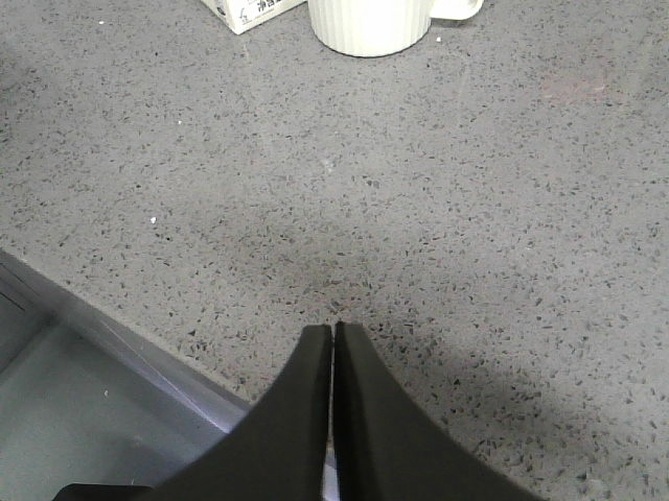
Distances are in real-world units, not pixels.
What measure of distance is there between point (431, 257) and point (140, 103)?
0.191 meters

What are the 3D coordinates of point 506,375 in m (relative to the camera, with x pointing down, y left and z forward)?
(0.054, -0.069, 0.203)

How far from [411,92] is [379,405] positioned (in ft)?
0.799

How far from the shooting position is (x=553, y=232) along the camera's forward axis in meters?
0.238

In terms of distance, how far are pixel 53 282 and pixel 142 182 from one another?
6.5cm

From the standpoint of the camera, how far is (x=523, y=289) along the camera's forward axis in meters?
0.223

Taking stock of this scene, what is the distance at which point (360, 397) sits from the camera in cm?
8.2

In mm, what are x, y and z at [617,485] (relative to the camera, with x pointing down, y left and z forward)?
(86, -100, 181)

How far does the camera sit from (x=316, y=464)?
6.5cm

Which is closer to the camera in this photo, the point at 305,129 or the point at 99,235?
the point at 99,235

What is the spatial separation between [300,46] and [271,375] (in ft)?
0.680

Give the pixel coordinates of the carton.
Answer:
[252,12]

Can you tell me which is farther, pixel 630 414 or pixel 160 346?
pixel 160 346

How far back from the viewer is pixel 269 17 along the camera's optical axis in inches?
13.16

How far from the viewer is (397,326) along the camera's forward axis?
218 mm

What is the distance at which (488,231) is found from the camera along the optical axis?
241 millimetres

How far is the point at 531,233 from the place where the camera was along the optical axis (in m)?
0.239

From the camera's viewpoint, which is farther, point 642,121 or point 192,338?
point 642,121
